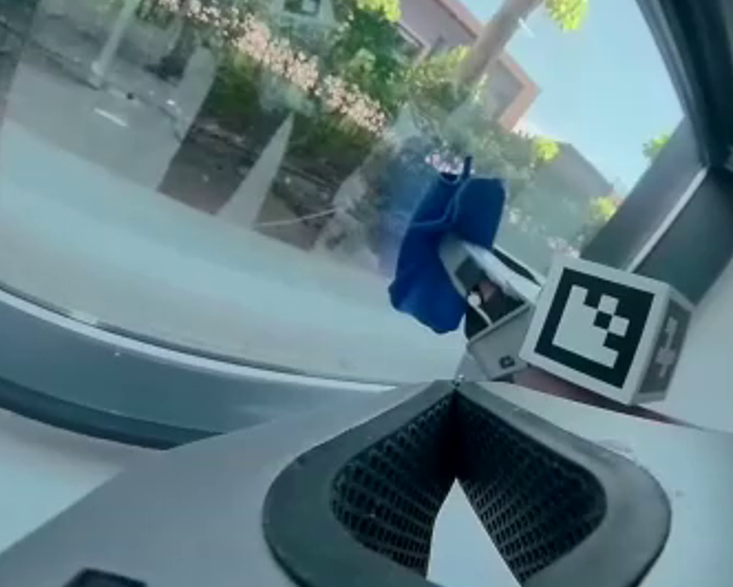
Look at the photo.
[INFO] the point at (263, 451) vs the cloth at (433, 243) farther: the cloth at (433, 243)
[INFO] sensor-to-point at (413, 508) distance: 0.094 meters
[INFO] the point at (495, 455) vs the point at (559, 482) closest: the point at (559, 482)
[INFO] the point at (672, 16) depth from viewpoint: 0.171 meters
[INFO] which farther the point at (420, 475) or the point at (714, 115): the point at (714, 115)
